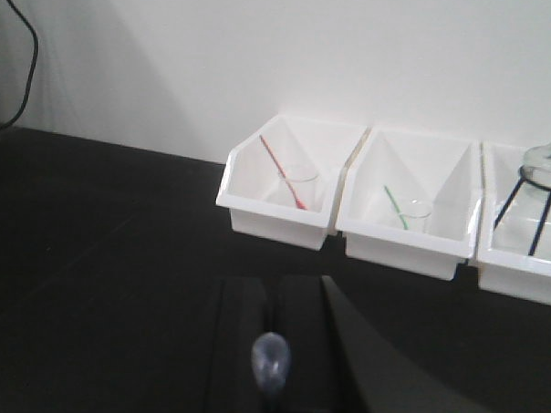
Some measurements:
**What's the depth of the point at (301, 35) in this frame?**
66.3 cm

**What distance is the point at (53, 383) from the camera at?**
40.1 cm

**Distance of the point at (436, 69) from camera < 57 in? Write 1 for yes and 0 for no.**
1

